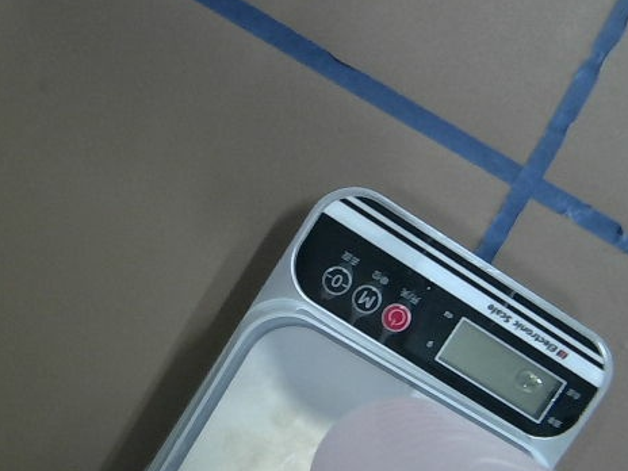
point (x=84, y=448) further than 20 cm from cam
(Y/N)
Y.
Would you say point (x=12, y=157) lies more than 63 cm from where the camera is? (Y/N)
N.
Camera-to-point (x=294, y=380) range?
24.6 cm.
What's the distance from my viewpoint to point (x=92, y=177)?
26.0 cm.
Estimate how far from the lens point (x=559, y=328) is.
26.9 cm.
